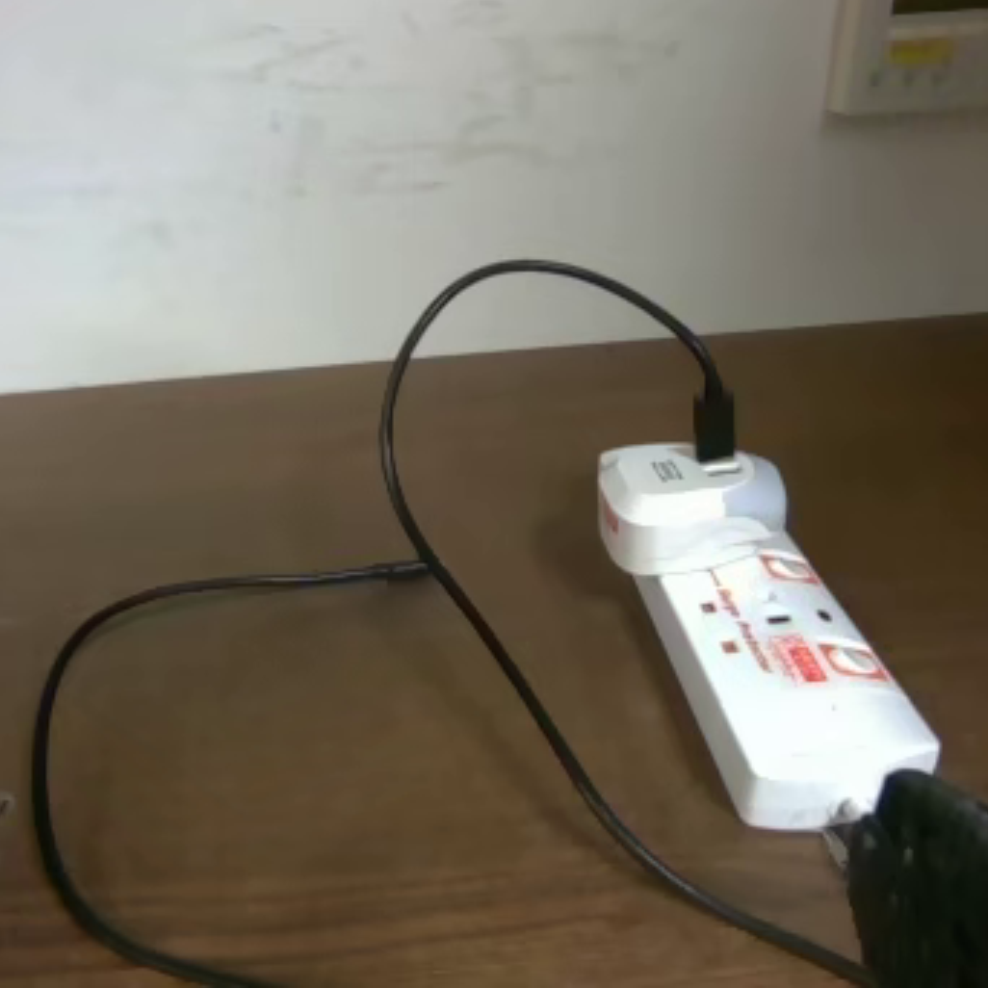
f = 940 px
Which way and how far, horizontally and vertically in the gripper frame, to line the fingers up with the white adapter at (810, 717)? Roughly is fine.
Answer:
Shift 0.12 m to the right and 0.13 m down.
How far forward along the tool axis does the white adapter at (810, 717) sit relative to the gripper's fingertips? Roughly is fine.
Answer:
It's 0.17 m.
